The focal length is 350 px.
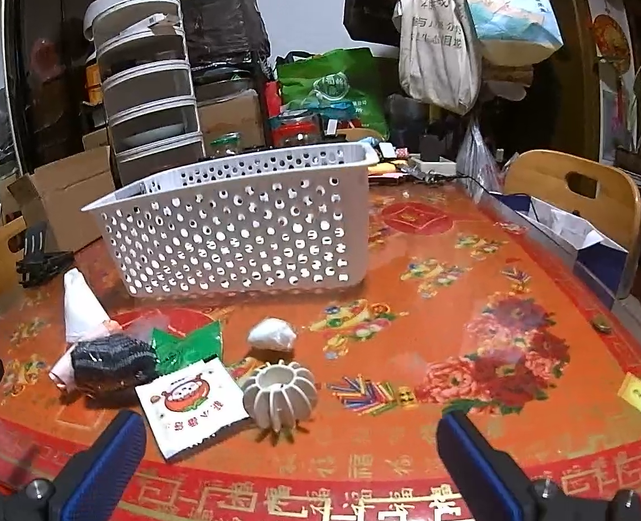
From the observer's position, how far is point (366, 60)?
46.63 inches

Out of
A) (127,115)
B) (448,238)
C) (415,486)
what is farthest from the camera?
(127,115)

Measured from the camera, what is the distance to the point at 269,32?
1372 mm

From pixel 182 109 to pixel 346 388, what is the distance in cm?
80.7

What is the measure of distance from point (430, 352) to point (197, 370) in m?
0.174

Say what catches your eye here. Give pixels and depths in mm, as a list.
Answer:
- white basket [239,222]: 298 mm
- white packet [193,407]: 196 mm
- red table [466,330]: 268 mm

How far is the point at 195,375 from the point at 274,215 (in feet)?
0.479

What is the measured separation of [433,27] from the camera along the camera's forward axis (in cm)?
79.3

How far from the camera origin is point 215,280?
1.106ft

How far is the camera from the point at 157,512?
139 mm

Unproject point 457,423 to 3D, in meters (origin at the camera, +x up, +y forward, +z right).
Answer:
(-0.049, 0.094, 0.044)

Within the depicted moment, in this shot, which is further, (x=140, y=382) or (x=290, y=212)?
(x=290, y=212)

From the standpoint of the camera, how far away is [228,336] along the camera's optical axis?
0.292m

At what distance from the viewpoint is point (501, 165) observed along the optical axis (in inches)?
36.79

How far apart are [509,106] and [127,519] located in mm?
1325

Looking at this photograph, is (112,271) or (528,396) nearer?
(528,396)

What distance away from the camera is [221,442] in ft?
0.616

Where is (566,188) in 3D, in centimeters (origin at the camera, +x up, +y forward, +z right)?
(18.7, 65.2, 56.8)
